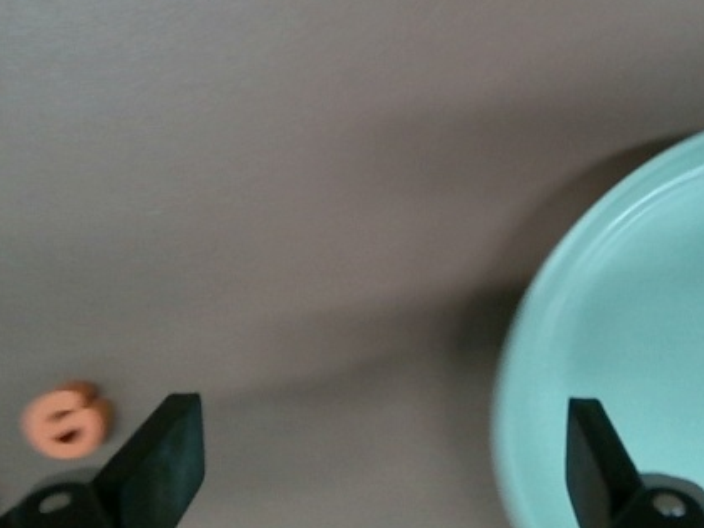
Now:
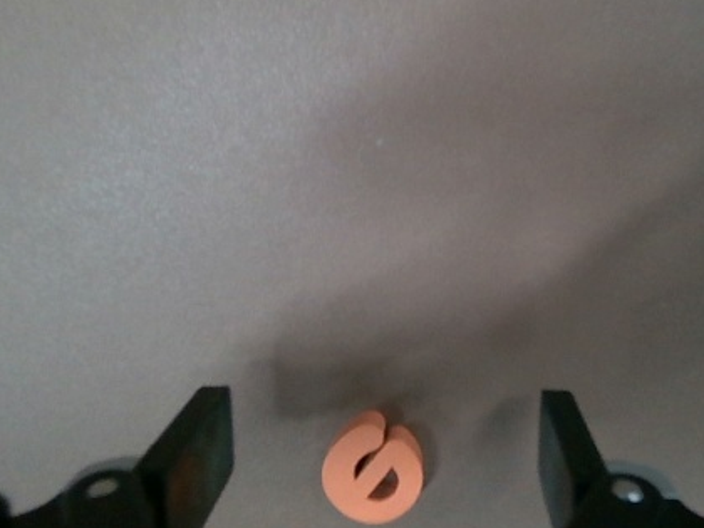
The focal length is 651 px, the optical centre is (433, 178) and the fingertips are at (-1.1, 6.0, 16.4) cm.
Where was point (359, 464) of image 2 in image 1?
[55, 415]
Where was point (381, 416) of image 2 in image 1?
[86, 389]
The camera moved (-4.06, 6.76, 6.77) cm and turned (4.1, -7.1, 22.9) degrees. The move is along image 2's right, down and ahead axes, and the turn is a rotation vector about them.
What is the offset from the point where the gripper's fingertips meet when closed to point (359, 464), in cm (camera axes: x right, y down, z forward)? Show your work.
Match in image 1: (55, 415)
Lens distortion: small
Without the rotation = (55, 415) rotated by (-4.1, 7.1, -22.9) degrees = (269, 567)
Disparity in y = 567 - 464 = 103 px
Pixels from centre = 567 - 178 = 389 px
Depth = (focal length · move down - pixels from centre · move ahead) / disparity = (651 · 6.76 - 389 · 6.77) / 103 = (4400.76 - 2633.53) / 103 = 1767.23 / 103 = 17.2 cm
Right of the camera = (x - centre x) · depth / focal length = (359 - 433) · 17.2 / 651 = -2.0 cm
Down from the camera = (y - centre y) · depth / focal length = (464 - 178) · 17.2 / 651 = 7.6 cm
Offset = (right, down, depth) - fingertips = (-2.0, 7.6, 17.2) - (-1.1, 6.0, 16.4) = (-0.9, 1.6, 0.8) cm
Is that point where the fingertips would close? maybe
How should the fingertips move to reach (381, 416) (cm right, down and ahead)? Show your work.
Match in image 1: (86, 389)
Lens distortion: small
Without the rotation = (86, 389) rotated by (-4.1, 7.1, -22.9) degrees = (287, 532)
Disparity in y = 532 - 416 = 116 px
Pixels from centre = 532 - 178 = 354 px
Depth = (focal length · move down - pixels from centre · move ahead) / disparity = (651 · 6.76 - 354 · 6.77) / 116 = (4400.76 - 2396.58) / 116 = 2004.18 / 116 = 17.3 cm
Right of the camera = (x - centre x) · depth / focal length = (381 - 433) · 17.3 / 651 = -1.4 cm
Down from the camera = (y - centre y) · depth / focal length = (416 - 178) · 17.3 / 651 = 6.3 cm
Offset = (right, down, depth) - fingertips = (-1.4, 6.3, 17.3) - (-1.1, 6.0, 16.4) = (-0.3, 0.3, 0.9) cm
Is that point where the fingertips would close? maybe
